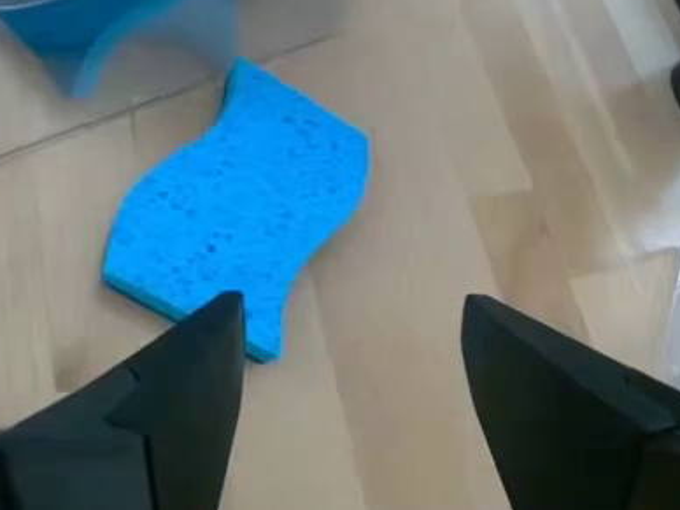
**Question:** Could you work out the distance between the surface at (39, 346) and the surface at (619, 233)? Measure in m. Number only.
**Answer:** 0.284

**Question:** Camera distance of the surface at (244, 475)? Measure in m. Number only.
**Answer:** 0.183

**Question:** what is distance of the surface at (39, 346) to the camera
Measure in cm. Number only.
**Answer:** 16.7

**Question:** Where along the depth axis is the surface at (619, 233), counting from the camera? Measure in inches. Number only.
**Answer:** 12.3

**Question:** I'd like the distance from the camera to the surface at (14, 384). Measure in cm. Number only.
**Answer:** 16.1

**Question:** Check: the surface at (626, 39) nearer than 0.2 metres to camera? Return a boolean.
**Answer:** False

